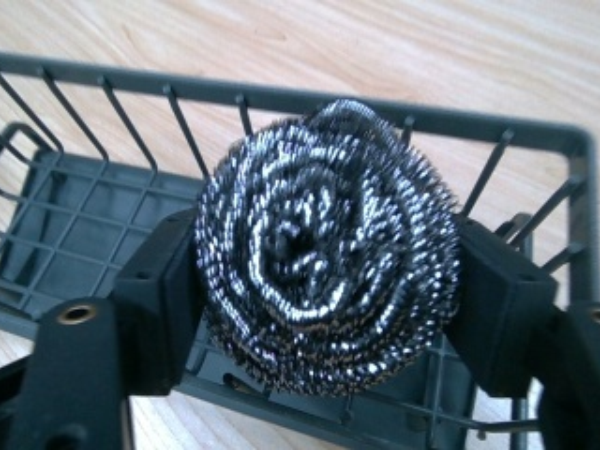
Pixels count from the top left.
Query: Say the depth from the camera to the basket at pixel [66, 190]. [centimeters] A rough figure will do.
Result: 21cm.
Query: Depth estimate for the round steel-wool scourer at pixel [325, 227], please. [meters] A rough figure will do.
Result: Around 0.07m.
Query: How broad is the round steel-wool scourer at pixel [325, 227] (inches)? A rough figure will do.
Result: 2in
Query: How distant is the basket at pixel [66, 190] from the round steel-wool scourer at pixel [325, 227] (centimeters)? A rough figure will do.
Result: I get 18cm.
